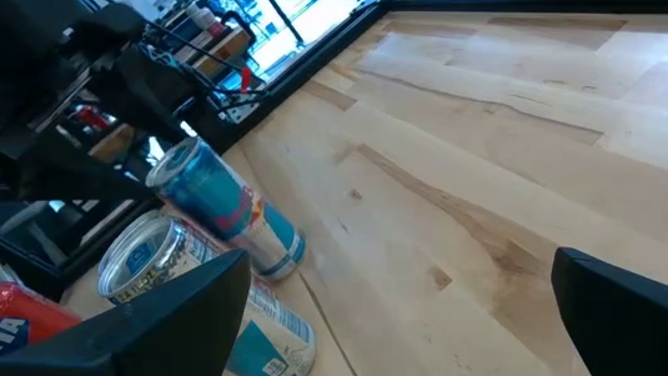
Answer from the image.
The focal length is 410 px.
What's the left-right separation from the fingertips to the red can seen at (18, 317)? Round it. 0.33 meters left
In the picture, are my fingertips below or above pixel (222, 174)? below
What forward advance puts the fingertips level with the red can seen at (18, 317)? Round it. 0.22 meters
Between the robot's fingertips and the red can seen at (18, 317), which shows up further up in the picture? the robot's fingertips
